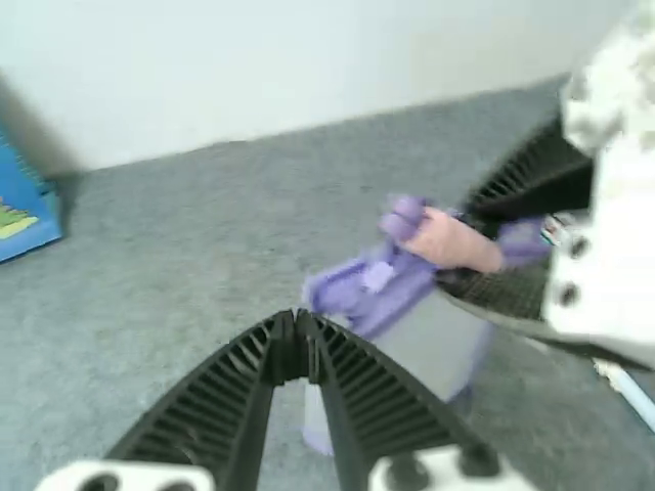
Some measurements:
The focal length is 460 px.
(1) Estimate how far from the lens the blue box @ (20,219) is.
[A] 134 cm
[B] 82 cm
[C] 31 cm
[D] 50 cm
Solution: D
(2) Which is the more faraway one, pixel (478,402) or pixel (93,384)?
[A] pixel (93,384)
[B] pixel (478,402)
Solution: A
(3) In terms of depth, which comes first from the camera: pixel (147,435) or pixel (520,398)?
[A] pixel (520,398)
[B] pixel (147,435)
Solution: B
